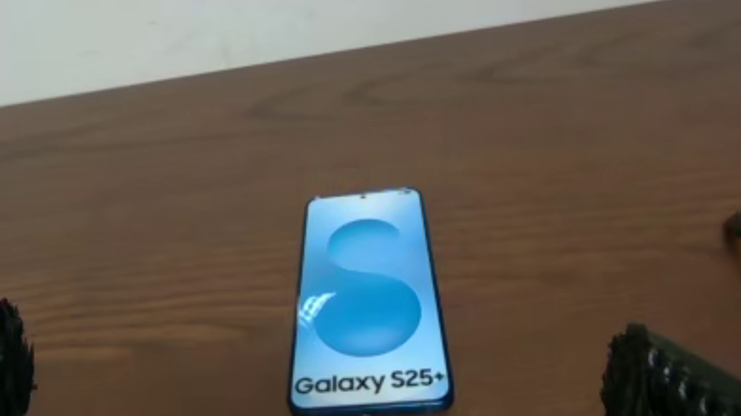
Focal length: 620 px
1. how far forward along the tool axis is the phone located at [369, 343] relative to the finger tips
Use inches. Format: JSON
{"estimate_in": 6.1}
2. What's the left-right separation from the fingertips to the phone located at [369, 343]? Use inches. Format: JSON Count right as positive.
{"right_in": 1.0}
